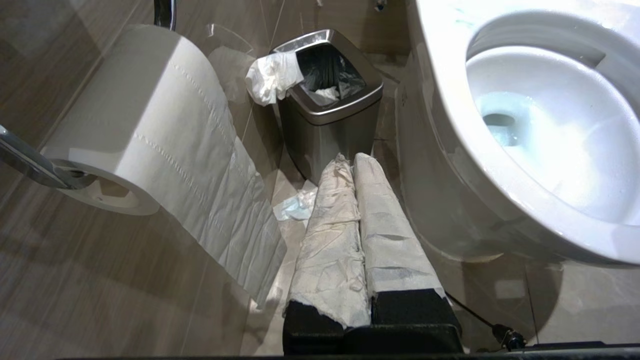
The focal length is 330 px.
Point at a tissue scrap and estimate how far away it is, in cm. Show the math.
Pixel: (274, 74)
Edge pixels: (246, 87), (299, 70)
Size in pixels = sqrt((299 - 246)^2 + (87 - 70)^2) = 56 px
Physical size ≈ 10.7 cm
Distance = focal length * physical size / size in pixels = 330 * 10.7 / 56 = 63.1 cm
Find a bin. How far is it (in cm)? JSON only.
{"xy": [327, 125], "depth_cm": 64.3}
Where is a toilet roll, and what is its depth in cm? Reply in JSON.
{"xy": [145, 133], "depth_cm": 17.8}
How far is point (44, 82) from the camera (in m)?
0.220
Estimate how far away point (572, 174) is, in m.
0.537
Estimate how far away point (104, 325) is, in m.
0.301
